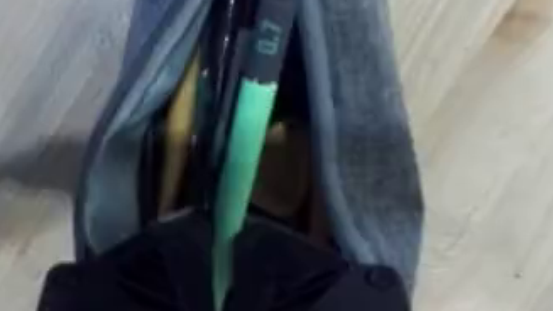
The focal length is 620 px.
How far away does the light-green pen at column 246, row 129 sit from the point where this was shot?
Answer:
19.3 cm
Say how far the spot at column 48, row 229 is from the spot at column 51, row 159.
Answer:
3.1 cm
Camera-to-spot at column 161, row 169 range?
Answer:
22.1 cm
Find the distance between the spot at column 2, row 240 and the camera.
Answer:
26.3 cm
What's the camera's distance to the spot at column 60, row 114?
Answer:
26.5 cm
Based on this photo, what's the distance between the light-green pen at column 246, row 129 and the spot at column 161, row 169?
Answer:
4.5 cm
